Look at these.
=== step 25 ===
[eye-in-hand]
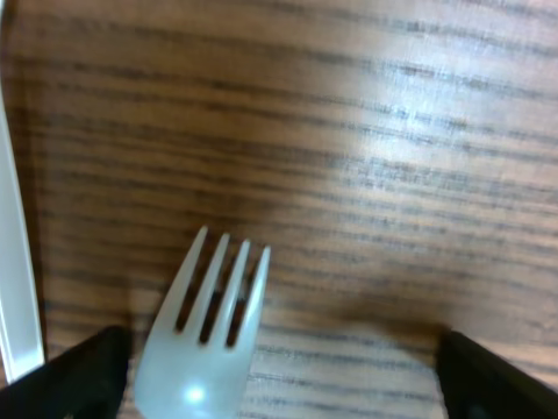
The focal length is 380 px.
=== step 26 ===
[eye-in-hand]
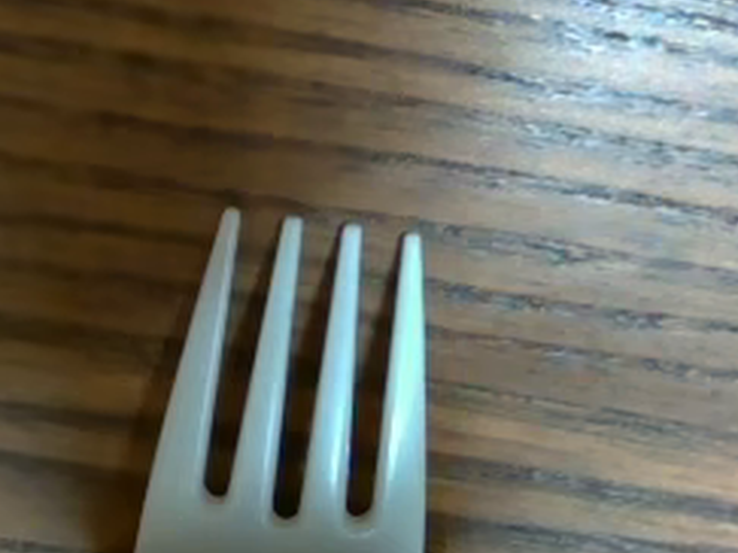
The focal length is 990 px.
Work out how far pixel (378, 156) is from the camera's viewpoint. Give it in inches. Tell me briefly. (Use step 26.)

Roughly 3.3 inches from the viewpoint.

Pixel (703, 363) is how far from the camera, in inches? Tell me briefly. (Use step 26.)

Maybe 3.6 inches.

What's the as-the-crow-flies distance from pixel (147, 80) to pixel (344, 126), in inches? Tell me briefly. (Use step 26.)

It comes to 0.7 inches.

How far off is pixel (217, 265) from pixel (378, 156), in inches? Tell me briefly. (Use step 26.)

My estimate is 0.7 inches.

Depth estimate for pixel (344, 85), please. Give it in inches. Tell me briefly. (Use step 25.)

Roughly 3.2 inches from the viewpoint.

